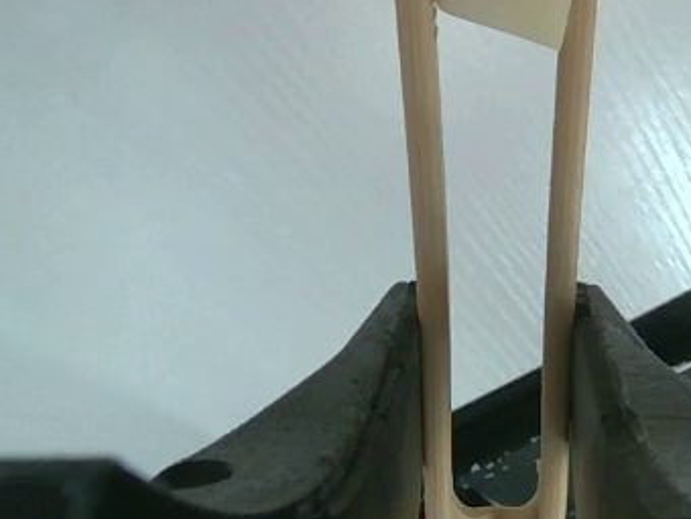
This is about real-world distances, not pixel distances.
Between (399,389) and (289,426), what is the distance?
0.016m

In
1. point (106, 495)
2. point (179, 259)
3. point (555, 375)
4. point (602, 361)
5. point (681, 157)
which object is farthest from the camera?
point (179, 259)

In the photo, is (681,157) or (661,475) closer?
(661,475)

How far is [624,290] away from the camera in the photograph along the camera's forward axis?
12.30 inches

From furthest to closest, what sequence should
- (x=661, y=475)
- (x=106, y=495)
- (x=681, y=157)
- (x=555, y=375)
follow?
(x=681, y=157) → (x=555, y=375) → (x=661, y=475) → (x=106, y=495)

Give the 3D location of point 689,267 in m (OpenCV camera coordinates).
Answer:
(0.126, 0.004, 0.304)

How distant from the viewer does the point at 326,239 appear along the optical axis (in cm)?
28.6

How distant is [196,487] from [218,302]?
0.232 metres

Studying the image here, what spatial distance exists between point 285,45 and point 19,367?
0.154m

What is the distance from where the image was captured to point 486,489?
0.390m

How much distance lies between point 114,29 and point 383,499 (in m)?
0.177

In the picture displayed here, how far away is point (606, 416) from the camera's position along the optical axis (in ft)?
0.286

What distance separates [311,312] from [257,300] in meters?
0.019

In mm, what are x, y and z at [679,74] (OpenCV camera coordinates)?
(100, -55, 245)

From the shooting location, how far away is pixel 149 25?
231mm

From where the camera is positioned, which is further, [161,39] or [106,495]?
[161,39]

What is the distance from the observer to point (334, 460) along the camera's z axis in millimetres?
77

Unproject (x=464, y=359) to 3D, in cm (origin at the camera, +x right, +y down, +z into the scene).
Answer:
(4.6, 3.8, 33.3)

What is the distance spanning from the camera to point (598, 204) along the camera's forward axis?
28.1cm

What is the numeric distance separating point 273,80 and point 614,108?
10.1cm

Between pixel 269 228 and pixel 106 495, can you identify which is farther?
pixel 269 228

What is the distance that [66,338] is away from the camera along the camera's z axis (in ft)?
1.022

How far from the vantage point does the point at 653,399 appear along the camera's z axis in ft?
0.291
